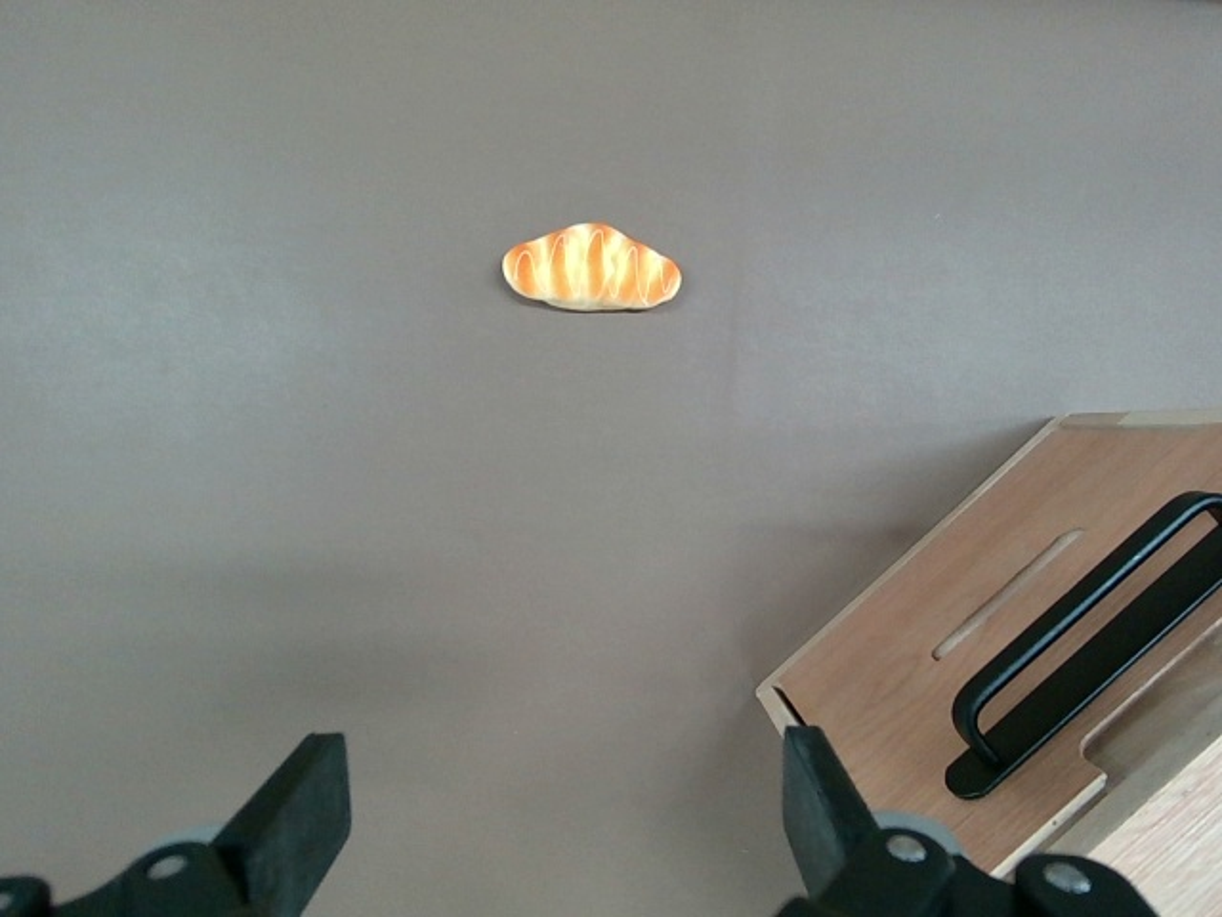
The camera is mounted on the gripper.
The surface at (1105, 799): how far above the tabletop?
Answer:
30.7 centimeters
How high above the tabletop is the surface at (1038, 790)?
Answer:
28.5 centimeters
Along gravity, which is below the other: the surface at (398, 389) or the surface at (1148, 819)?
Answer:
The surface at (398, 389)
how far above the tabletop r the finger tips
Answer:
42.4 centimeters
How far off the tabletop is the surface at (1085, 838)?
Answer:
31.3 centimeters
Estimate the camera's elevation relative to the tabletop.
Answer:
58.5 centimeters
